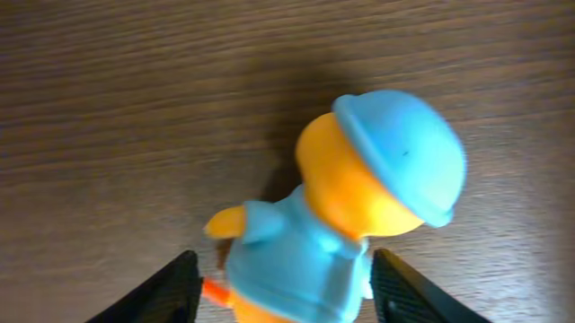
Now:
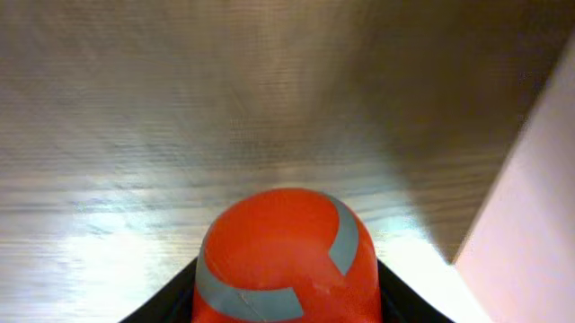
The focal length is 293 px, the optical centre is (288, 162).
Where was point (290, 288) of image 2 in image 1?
moved
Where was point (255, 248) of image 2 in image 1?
moved
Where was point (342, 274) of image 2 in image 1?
moved
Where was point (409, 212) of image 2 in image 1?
out of view
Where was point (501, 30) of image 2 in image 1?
out of view
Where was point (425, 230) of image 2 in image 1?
out of view
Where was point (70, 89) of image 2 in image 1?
out of view
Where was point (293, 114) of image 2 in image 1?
out of view
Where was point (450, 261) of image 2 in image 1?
out of view
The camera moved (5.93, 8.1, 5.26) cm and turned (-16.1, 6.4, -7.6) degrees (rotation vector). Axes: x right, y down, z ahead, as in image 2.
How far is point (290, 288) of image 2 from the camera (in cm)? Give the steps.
Match in image 1: it moved, so can't triangulate
Estimated depth ≈ 6.3 cm
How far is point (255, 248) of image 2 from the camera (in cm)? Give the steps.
Match in image 1: it moved, so can't triangulate
Estimated depth ≈ 6.7 cm
